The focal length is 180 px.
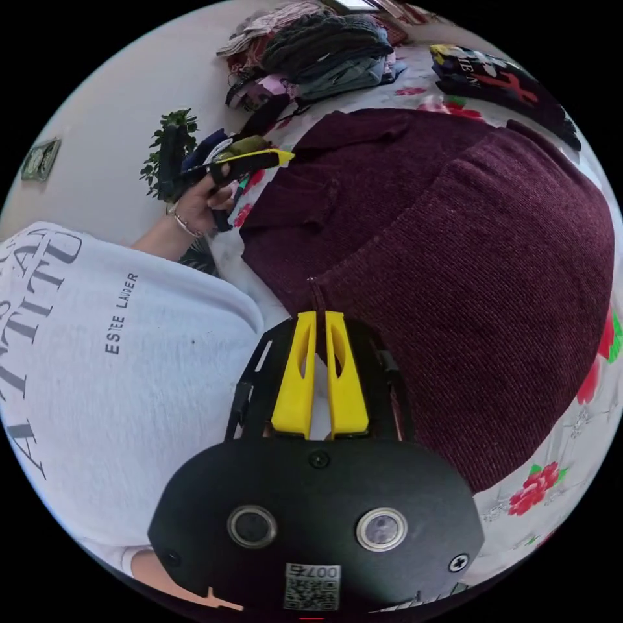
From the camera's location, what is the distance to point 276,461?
0.04 m

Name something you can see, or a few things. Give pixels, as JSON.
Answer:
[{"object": "white shirt", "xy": [97, 363]}]

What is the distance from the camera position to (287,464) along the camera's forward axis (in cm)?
4.3
